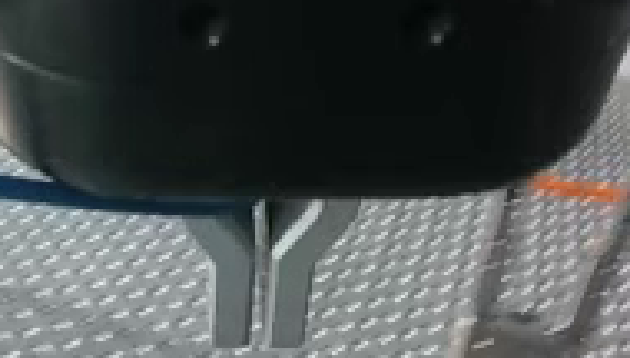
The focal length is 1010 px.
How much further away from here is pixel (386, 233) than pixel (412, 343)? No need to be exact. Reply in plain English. Depth difference is 97 millimeters.
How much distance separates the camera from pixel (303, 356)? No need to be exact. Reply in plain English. 458 millimeters, roughly.
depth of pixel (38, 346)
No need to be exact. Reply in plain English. Close to 429 millimeters.
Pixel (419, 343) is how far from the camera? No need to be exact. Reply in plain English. It's about 480 millimeters away.
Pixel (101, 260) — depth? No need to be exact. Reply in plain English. Maybe 501 millimeters.
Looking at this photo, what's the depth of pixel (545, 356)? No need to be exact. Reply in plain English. Roughly 270 millimeters.
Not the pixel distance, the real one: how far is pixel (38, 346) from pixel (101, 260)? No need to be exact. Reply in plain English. I get 80 millimeters.
